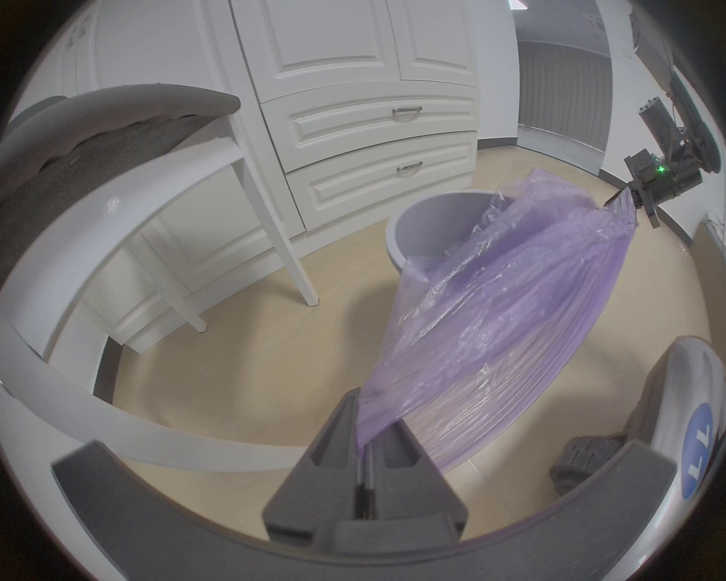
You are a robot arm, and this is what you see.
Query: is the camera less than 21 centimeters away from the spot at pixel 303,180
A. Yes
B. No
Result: B.
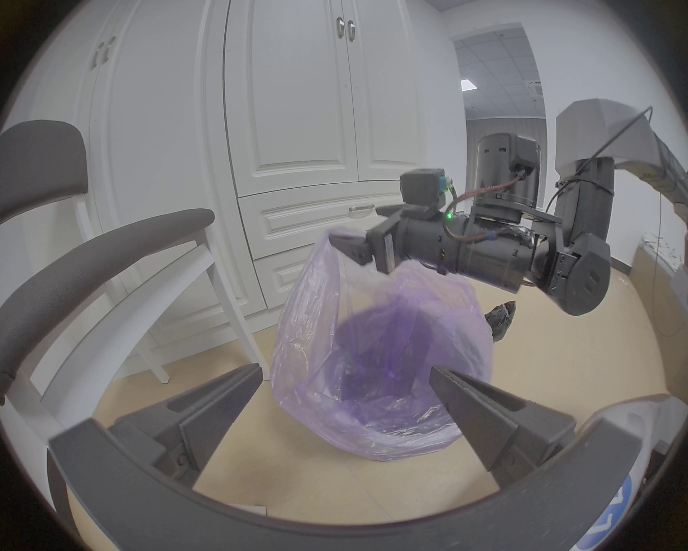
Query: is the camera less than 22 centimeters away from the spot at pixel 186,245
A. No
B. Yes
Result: A.
